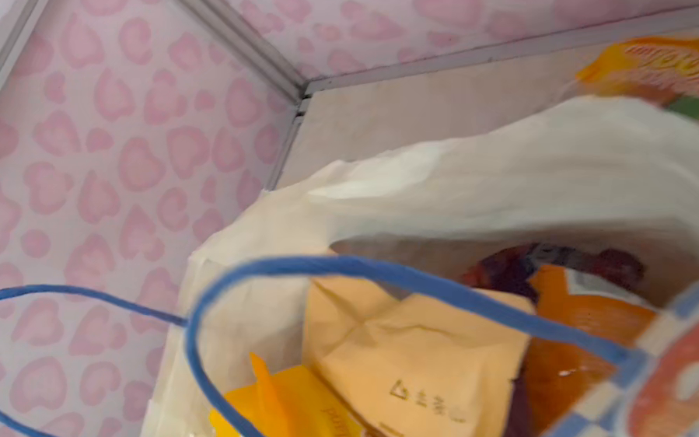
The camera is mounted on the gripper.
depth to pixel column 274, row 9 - 70.1 cm.
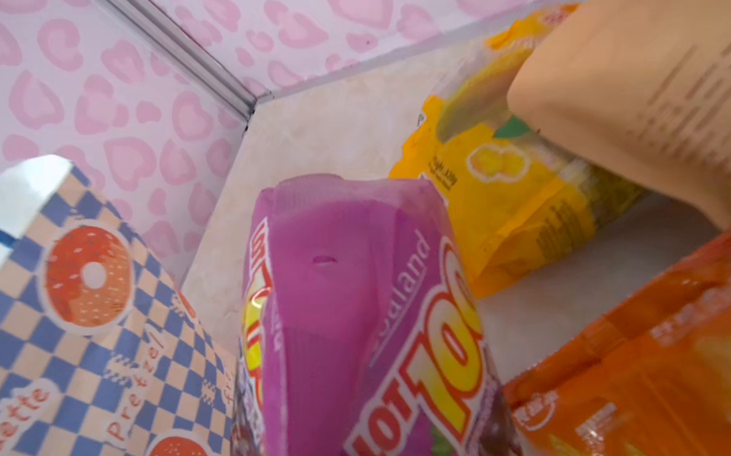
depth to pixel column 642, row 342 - 20.3 cm.
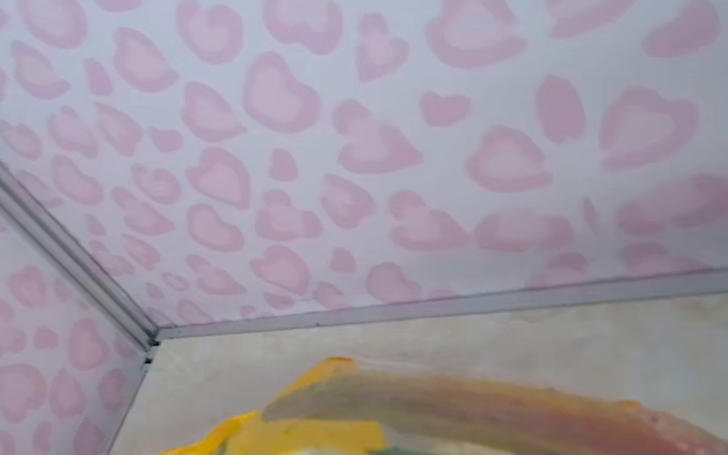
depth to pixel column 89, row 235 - 75.2 cm.
